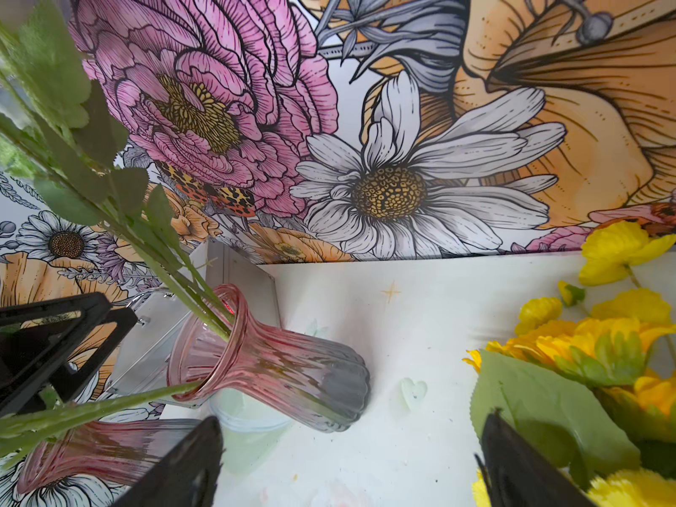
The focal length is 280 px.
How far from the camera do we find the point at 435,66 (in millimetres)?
204

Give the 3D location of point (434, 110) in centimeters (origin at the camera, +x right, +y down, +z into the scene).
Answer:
(7.9, -10.8, 23.1)

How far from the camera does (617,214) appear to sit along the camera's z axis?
256mm

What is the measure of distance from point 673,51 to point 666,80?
17 mm

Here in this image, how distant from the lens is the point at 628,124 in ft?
0.632

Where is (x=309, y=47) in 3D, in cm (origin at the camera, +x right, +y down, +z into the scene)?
(-2.1, -14.6, 22.4)

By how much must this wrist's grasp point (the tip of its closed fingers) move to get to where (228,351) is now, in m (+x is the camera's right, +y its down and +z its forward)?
(-0.094, 0.021, 0.140)

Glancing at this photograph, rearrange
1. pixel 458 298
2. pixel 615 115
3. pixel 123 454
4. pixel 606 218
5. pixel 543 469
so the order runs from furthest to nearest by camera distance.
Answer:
1. pixel 123 454
2. pixel 458 298
3. pixel 606 218
4. pixel 615 115
5. pixel 543 469

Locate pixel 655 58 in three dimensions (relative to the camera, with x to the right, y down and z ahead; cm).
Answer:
(18.4, -10.5, 16.1)

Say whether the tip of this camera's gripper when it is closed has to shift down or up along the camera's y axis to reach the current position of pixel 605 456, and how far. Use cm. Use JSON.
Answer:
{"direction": "down", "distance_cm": 6.3}

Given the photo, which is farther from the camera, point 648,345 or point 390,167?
point 390,167

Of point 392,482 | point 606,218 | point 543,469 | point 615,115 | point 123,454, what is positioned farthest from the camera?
point 123,454

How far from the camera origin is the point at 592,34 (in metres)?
0.162

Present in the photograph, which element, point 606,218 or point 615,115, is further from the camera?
point 606,218

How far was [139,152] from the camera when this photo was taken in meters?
0.435

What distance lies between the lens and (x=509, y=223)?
1.023ft

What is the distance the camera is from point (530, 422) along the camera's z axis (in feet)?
0.704

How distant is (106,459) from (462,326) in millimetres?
509

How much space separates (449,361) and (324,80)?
301 millimetres

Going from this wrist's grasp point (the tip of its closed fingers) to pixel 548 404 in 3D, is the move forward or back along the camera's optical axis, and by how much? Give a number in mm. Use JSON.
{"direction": "forward", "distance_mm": 105}

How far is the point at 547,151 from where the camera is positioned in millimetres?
228

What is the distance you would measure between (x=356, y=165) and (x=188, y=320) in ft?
0.751

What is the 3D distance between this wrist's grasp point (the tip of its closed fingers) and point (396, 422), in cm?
27.8

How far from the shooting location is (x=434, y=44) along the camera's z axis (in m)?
0.193

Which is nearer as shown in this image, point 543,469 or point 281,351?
point 543,469

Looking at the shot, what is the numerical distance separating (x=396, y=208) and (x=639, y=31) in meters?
0.228

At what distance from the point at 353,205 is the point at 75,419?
0.309 meters
